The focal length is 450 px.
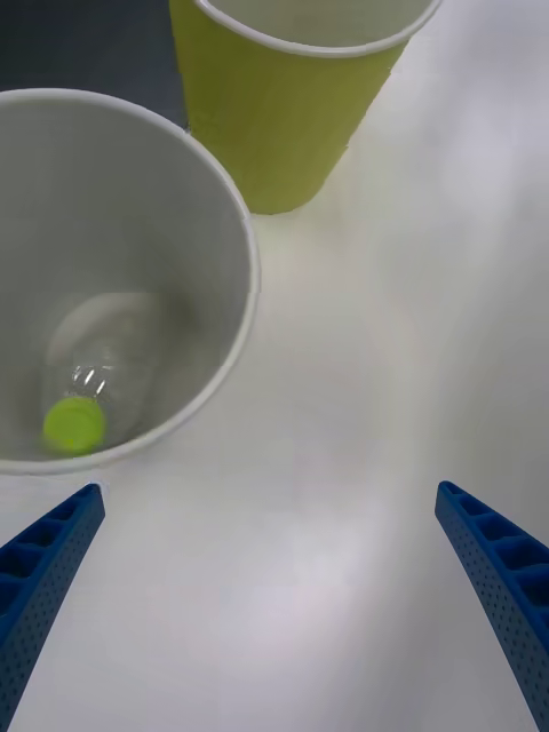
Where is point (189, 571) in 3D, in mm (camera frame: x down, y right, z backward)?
(186, -77, -410)

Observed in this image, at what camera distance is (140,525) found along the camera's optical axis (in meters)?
0.413

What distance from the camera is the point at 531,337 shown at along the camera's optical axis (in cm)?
52.4

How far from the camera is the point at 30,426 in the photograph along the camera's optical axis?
37.2 cm

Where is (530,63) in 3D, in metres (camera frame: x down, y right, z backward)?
(-0.427, 0.360, -0.624)

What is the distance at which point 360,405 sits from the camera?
1.550 feet

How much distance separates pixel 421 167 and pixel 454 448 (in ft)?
1.131

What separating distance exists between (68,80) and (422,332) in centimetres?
49.9

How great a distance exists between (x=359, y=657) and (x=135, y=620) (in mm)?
209

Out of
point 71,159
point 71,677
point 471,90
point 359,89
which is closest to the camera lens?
point 71,159

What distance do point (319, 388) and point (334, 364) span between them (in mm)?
31

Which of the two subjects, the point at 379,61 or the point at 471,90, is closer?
the point at 379,61

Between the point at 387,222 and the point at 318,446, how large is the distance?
0.277 m

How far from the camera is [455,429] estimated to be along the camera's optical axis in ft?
1.584

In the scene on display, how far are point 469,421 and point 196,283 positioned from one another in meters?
0.325

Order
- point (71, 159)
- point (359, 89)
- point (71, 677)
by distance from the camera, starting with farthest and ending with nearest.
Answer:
point (71, 677)
point (359, 89)
point (71, 159)

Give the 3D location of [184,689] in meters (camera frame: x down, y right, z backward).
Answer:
(0.279, -0.077, -0.387)

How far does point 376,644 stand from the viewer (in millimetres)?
420

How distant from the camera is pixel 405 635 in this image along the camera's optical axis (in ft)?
1.397

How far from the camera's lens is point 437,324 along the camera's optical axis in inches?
20.04

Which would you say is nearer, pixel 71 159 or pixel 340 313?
pixel 71 159

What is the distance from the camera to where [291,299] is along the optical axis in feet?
1.601

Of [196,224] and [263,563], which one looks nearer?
[196,224]
